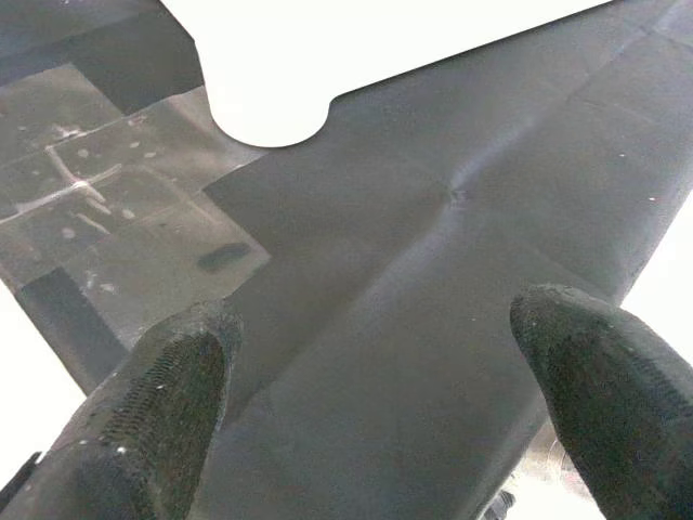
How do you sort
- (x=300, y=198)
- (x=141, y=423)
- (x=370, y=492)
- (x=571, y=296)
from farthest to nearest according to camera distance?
(x=300, y=198)
(x=370, y=492)
(x=571, y=296)
(x=141, y=423)

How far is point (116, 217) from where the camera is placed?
20.3cm

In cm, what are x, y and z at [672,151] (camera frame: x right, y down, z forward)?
(20.9, -7.2, 28.3)

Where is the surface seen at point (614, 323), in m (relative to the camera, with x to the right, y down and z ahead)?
(0.042, 0.010, 0.070)

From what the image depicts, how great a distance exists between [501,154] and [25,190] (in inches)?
9.82

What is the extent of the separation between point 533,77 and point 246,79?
0.201 meters

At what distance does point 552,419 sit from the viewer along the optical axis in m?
0.081

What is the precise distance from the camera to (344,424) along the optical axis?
0.558 ft

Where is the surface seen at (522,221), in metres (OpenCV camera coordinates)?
(0.092, -0.021, 0.236)

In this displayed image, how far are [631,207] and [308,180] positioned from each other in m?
0.188

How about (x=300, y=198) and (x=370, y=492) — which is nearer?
(x=370, y=492)

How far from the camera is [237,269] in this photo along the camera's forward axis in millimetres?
198

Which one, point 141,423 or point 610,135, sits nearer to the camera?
point 141,423

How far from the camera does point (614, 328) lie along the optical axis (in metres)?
0.070

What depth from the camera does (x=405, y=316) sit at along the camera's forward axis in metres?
0.197

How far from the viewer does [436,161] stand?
24.8 cm

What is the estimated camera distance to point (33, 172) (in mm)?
209

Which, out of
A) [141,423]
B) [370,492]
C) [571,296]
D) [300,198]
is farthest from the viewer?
[300,198]

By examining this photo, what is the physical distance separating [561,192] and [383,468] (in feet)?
0.597

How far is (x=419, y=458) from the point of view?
16.8cm

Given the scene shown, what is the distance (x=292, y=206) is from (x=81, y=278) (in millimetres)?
98

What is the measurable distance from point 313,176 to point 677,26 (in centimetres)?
34.9
